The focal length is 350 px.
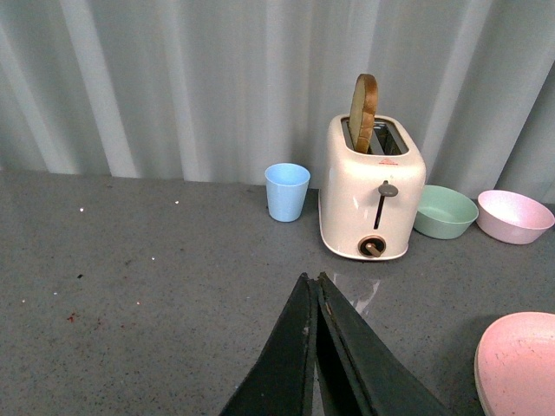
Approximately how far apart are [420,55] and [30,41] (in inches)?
26.09

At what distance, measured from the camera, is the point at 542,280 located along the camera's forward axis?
0.525 m

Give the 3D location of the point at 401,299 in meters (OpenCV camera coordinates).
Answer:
(0.173, 0.121, 0.481)

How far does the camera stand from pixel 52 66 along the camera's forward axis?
616 mm

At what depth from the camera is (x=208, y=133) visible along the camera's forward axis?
67.4 cm

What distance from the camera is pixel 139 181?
28.70 inches

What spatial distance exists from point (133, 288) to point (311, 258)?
0.869ft

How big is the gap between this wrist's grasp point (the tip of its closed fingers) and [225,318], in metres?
0.367

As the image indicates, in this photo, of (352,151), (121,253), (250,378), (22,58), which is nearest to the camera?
(250,378)

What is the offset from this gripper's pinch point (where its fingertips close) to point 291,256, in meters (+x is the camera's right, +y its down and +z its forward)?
(0.014, 0.047, 0.448)

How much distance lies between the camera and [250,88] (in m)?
0.618

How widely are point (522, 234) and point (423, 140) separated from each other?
232 mm

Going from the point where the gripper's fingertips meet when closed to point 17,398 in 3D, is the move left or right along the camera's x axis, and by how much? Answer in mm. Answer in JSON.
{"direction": "left", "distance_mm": 272}

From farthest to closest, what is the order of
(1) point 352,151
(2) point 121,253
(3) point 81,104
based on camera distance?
(3) point 81,104, (2) point 121,253, (1) point 352,151

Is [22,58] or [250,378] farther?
[22,58]

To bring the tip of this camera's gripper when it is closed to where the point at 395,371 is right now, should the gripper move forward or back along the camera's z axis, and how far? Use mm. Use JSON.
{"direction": "back", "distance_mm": 38}

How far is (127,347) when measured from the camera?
40.1 cm

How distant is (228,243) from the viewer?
571mm

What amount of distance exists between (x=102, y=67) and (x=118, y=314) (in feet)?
1.367

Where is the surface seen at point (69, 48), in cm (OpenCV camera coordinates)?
(-35.9, -28.4, 59.3)

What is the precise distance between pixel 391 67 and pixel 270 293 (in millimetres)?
444

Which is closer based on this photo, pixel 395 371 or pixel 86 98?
pixel 395 371

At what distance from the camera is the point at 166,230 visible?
591 mm

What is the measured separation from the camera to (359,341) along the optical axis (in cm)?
7.1

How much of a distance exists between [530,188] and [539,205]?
65mm

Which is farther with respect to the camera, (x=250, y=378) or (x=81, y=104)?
(x=81, y=104)

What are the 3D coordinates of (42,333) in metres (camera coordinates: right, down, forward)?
(-0.282, 0.145, 0.412)
